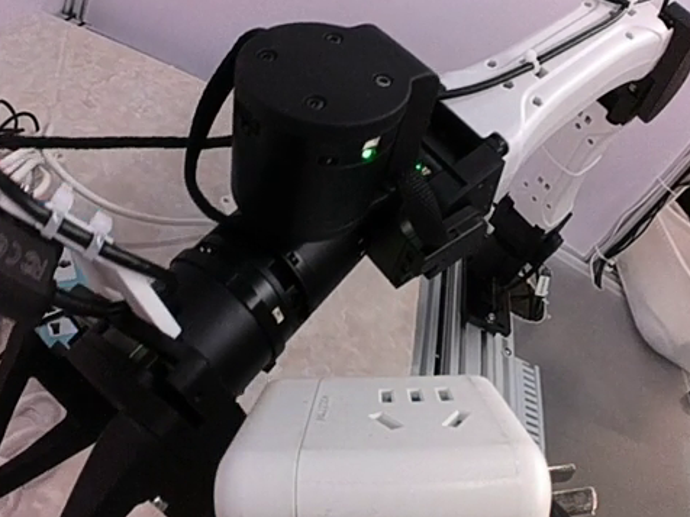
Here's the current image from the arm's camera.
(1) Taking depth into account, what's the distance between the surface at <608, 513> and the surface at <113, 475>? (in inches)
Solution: 22
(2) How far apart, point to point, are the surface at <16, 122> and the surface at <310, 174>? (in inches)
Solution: 19
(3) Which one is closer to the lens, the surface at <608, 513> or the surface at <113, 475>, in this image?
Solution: surface at <113, 475>
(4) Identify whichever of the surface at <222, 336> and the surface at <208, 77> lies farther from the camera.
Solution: surface at <208, 77>
